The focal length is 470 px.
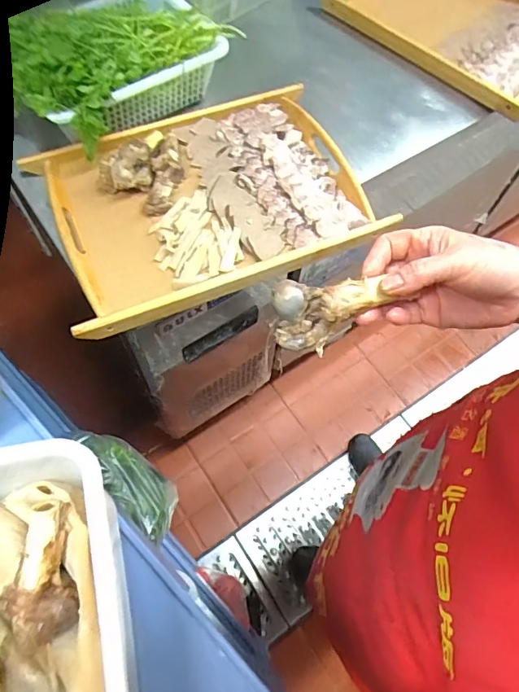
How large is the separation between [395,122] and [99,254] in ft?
1.540

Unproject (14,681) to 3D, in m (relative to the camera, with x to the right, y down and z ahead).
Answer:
(-0.160, 0.219, 0.307)

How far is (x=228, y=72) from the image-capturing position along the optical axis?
2.339ft

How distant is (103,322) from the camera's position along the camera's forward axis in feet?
1.688

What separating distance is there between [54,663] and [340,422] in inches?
40.62

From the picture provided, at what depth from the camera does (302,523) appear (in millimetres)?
1166

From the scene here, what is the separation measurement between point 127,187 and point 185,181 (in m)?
0.076

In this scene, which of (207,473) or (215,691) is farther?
(207,473)

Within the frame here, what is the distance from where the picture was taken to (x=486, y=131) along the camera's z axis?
0.746 metres

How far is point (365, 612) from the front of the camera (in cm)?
46.4

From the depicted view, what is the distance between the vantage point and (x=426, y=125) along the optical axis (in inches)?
27.43

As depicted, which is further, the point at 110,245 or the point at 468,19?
the point at 468,19

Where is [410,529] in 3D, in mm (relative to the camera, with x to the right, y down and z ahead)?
(111, 135, 346)

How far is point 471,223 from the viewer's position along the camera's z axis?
113.7cm

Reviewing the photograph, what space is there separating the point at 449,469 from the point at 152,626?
249mm

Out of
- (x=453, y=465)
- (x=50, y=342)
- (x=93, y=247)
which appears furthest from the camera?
(x=50, y=342)

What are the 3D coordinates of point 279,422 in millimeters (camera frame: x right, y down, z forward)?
(54, 204, 1261)

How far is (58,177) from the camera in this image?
0.611 m

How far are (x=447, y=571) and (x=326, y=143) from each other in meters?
0.569

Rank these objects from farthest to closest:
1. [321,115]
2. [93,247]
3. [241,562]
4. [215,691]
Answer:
[241,562] → [321,115] → [93,247] → [215,691]

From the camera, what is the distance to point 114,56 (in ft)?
1.990

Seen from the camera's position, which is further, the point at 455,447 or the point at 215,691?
the point at 215,691

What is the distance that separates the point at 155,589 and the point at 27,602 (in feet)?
0.315
